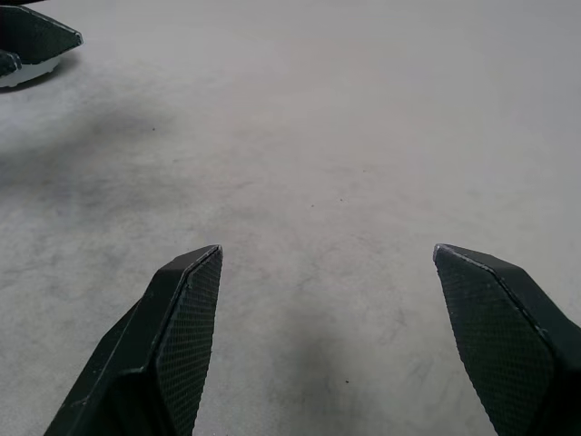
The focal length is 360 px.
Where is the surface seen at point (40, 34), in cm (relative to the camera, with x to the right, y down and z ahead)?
(-12.9, -9.7, 18.6)

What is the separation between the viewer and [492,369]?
73 millimetres

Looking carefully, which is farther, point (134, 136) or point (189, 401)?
point (134, 136)

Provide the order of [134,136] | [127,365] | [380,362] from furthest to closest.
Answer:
1. [134,136]
2. [380,362]
3. [127,365]

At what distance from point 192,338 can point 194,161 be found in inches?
7.01

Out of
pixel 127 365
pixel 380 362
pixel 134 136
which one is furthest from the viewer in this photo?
pixel 134 136

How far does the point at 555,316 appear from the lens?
63 millimetres

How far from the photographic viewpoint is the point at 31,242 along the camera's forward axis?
190 mm

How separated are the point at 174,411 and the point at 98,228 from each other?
0.159 metres

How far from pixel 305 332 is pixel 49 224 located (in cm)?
15.7

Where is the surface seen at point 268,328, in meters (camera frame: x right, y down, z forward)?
(-0.007, 0.046, 0.150)

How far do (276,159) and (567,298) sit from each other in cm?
16.5

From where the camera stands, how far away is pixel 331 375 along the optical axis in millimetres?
136

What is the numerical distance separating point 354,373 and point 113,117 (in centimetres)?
26.3

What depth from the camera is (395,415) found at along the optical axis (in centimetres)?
12.4

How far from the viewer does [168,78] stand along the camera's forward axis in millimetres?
328

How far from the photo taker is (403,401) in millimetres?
127

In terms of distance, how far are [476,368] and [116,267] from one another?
159 mm

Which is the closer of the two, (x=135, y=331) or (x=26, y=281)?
(x=135, y=331)

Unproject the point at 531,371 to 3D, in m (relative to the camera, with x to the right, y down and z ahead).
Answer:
(0.043, 0.027, 0.062)

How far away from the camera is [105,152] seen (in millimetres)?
251

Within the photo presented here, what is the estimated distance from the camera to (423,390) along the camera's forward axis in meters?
0.129

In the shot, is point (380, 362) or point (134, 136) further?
point (134, 136)
